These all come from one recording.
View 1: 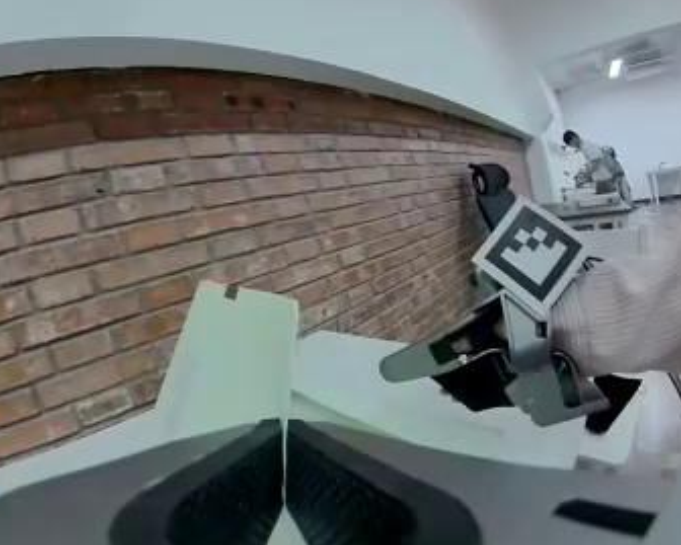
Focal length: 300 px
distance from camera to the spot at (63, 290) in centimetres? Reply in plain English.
About 40cm from the camera.
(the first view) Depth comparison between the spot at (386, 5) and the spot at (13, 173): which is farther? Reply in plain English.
The spot at (386, 5) is farther.
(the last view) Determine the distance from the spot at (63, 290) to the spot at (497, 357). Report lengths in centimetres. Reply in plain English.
My estimate is 63cm.
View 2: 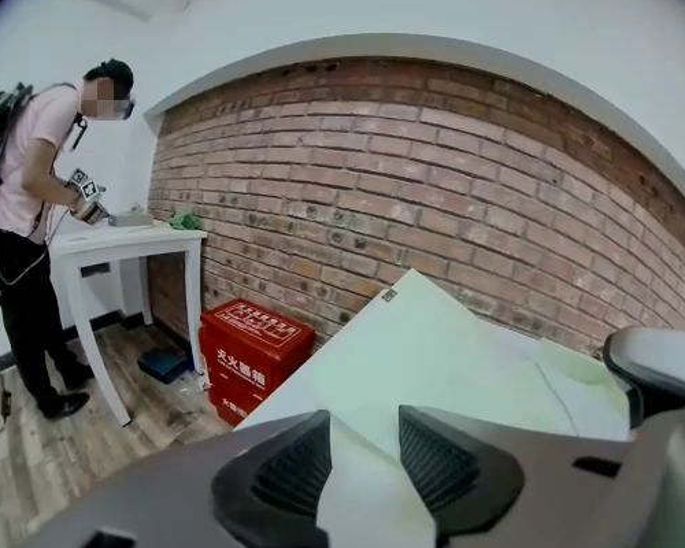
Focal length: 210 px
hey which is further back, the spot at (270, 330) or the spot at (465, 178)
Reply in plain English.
The spot at (270, 330), I'd say.
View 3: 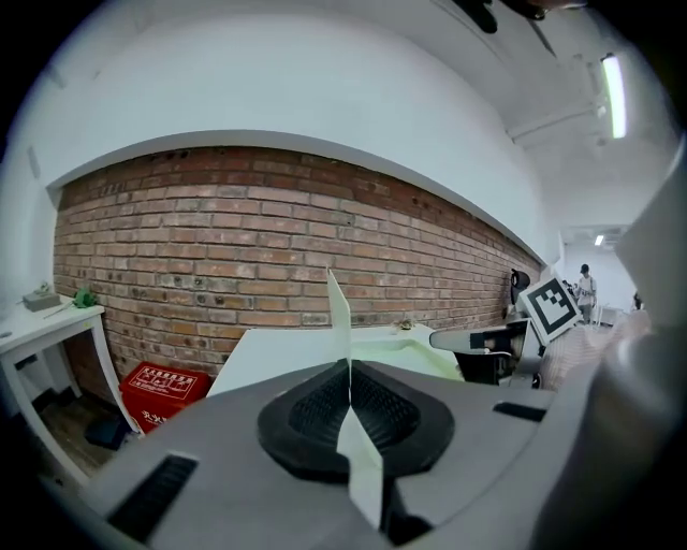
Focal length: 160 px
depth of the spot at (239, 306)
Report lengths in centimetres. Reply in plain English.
53cm from the camera.
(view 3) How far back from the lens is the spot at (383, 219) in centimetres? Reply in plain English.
Around 69cm.
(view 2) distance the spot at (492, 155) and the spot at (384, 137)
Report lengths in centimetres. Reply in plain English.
I get 30cm.
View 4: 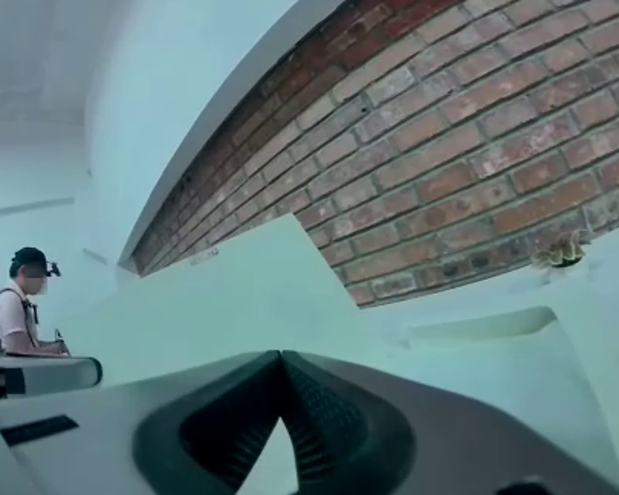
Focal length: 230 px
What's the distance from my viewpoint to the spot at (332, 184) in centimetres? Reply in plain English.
The spot at (332, 184) sits about 56cm away.
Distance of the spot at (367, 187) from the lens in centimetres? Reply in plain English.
The camera is 52cm from the spot at (367, 187).
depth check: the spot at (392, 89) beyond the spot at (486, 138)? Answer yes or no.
Yes.
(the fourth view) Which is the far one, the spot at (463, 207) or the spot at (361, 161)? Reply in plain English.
The more distant is the spot at (361, 161).
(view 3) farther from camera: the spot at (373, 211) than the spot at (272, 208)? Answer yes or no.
Yes.
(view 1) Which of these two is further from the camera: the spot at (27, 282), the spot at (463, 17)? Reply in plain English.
I'd go with the spot at (463, 17).
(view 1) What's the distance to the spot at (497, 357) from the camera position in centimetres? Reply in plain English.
Its depth is about 25cm.
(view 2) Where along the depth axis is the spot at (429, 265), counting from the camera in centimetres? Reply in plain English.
The depth is 53cm.
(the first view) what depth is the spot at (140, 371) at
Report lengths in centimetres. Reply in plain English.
49cm.
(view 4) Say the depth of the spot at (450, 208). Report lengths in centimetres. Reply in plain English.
Maybe 44cm.
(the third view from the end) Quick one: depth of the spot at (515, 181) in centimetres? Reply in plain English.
Looks like 42cm.
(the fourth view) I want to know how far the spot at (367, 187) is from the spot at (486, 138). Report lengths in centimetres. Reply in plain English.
Roughly 27cm.
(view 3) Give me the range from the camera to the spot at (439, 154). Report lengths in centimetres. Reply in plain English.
It's about 61cm away.
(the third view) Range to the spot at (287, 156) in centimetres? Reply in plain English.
Looks like 54cm.
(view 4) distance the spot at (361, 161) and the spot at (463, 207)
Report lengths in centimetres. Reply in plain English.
24cm
